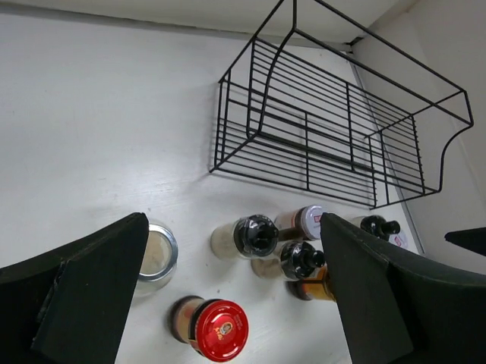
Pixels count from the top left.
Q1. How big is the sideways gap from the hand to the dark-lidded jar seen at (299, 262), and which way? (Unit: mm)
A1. 87 right

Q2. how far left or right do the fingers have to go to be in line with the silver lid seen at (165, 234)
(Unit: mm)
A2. 92 left

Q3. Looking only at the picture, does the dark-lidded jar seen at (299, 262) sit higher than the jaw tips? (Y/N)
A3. N

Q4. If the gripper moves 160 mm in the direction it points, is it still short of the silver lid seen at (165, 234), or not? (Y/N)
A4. N

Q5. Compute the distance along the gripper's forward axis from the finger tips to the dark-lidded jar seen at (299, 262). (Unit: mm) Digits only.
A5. 108

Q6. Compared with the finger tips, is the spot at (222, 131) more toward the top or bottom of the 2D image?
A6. top

